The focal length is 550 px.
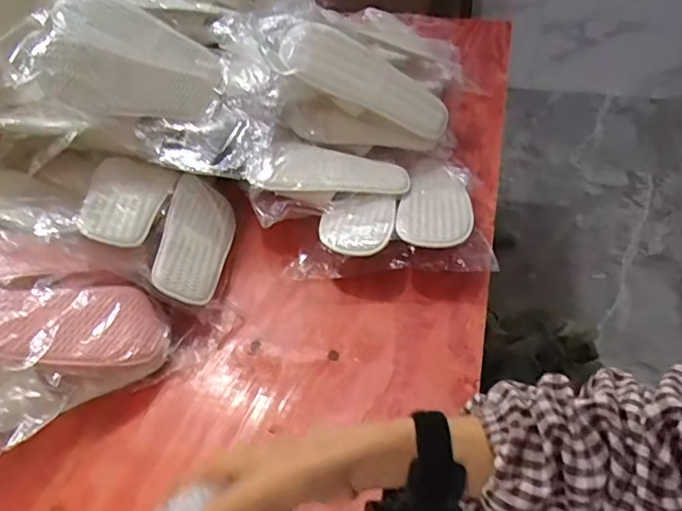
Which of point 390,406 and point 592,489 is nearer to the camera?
point 592,489

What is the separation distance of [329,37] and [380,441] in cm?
66.9

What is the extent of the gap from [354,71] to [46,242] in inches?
18.75

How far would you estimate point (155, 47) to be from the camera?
79.7 cm

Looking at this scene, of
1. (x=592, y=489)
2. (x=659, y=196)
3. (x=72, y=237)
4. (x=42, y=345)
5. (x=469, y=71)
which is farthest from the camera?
(x=659, y=196)

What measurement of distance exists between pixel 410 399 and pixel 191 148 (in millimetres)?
435

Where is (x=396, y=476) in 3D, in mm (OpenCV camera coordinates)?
(36, 141, 354)

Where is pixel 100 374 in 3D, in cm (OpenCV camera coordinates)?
(-26.6, 13.2, 61.4)

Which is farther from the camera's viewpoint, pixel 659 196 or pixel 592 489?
pixel 659 196

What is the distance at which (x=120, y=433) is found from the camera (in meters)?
0.589

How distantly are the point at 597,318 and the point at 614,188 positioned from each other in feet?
1.854

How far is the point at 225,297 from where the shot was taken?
0.719 meters

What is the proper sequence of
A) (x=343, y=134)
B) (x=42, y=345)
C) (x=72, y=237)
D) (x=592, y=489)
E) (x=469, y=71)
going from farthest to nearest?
1. (x=469, y=71)
2. (x=343, y=134)
3. (x=72, y=237)
4. (x=42, y=345)
5. (x=592, y=489)

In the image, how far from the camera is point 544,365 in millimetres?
1195

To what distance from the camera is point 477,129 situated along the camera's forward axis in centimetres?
102.3

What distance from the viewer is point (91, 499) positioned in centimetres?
54.5

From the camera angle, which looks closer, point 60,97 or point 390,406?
point 390,406

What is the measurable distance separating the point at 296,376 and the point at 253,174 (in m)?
0.288

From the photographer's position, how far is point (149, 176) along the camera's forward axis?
2.486ft

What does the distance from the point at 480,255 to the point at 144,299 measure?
414 mm

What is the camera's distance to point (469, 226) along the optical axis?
2.394ft

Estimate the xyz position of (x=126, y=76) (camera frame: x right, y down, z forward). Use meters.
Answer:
(-0.285, -0.238, 0.737)

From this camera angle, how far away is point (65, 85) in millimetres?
692
